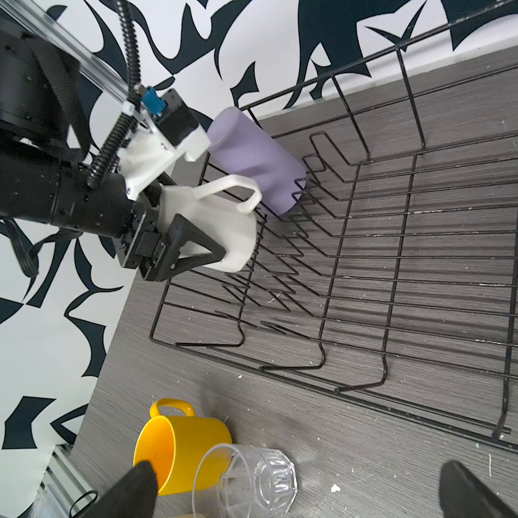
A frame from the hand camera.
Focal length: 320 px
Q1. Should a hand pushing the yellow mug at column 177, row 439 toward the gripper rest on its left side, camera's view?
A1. yes

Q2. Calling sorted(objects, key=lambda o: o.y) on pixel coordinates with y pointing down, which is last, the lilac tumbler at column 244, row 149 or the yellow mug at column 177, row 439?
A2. the yellow mug

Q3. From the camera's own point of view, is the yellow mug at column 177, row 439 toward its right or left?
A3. left

